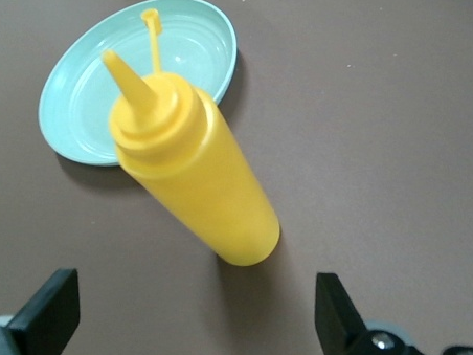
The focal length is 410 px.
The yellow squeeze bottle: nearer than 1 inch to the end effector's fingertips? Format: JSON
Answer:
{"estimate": false}
